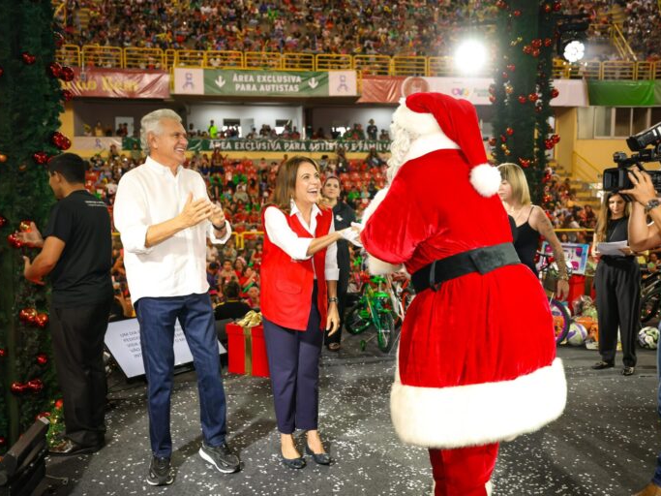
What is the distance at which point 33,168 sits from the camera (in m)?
3.55

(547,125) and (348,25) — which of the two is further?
(348,25)

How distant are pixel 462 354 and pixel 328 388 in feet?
9.73

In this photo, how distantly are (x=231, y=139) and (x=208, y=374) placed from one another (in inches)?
605

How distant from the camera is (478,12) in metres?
22.0

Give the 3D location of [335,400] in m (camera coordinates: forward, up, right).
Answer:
(4.39, -1.13, 0.04)

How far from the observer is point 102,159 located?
17.0 m

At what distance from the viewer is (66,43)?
691 inches

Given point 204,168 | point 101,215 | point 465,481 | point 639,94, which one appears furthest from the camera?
point 639,94

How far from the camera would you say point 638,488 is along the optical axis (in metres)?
2.91

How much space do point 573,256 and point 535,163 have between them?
5.13 ft

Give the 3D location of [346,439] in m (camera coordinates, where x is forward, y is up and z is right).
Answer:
(3.61, -1.17, 0.10)

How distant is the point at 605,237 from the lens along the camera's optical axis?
5.13 m

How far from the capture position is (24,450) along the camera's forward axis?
2575 mm

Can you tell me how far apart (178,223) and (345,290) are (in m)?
3.34

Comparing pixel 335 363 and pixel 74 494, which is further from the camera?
pixel 335 363

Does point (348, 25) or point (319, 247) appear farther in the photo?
point (348, 25)

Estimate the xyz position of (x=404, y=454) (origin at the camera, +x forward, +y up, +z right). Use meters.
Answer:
(3.36, -1.18, 0.42)

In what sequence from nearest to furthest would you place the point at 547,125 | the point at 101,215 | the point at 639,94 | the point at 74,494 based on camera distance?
1. the point at 74,494
2. the point at 101,215
3. the point at 547,125
4. the point at 639,94

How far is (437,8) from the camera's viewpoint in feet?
73.5

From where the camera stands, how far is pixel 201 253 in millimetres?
3170

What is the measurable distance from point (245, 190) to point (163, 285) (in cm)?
1224

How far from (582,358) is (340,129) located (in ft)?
61.4
